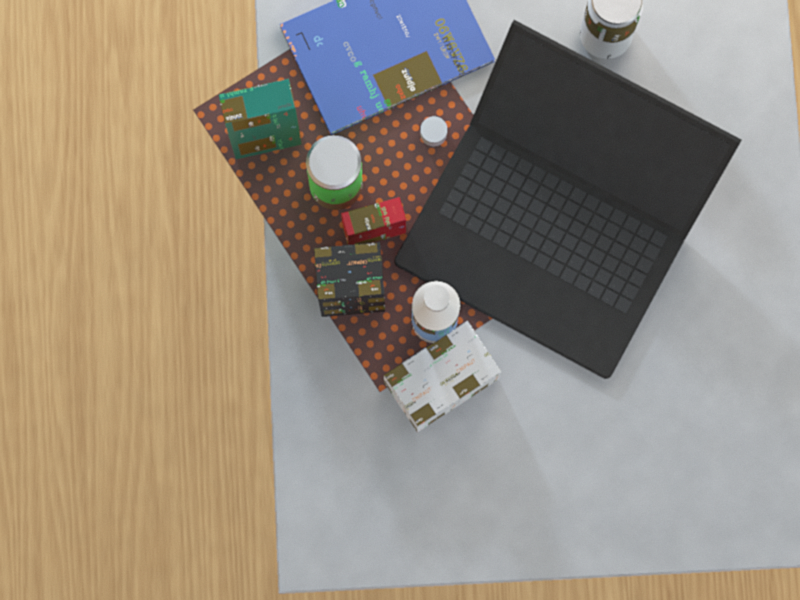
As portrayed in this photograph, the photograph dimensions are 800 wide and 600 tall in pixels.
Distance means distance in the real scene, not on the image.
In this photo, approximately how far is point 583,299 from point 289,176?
1.308 feet

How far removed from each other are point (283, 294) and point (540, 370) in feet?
1.090

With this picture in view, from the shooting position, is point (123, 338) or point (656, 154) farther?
point (123, 338)

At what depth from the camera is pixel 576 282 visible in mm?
2641

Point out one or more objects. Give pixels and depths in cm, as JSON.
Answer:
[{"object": "cylinder", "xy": [433, 131], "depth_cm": 266.7}, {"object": "laptop", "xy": [566, 200], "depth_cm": 266.0}]

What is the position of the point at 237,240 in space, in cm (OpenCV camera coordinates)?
(-27.0, -9.9, 355.2)

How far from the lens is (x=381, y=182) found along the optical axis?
8.779 feet

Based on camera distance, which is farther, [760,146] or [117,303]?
[117,303]

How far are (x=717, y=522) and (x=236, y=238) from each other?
1216 millimetres

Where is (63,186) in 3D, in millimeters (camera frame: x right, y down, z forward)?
(-562, -190, 3568)

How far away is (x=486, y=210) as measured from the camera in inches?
104.59

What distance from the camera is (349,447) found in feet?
8.586

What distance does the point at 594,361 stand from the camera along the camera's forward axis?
2.624m

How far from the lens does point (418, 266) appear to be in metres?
2.645

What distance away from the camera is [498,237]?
2.650m

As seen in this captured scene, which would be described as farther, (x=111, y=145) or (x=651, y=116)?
(x=111, y=145)

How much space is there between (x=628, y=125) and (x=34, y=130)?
1356 millimetres

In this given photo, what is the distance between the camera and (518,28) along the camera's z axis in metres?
2.533
